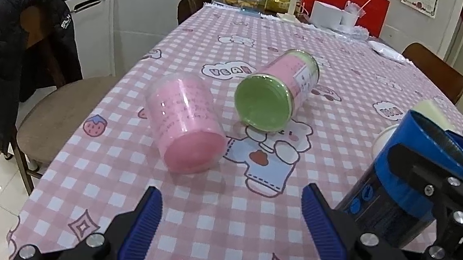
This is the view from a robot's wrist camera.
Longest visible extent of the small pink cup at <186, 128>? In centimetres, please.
8.9 centimetres

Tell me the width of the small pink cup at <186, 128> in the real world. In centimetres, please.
5.5 centimetres

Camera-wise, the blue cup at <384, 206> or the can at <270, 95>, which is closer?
The blue cup

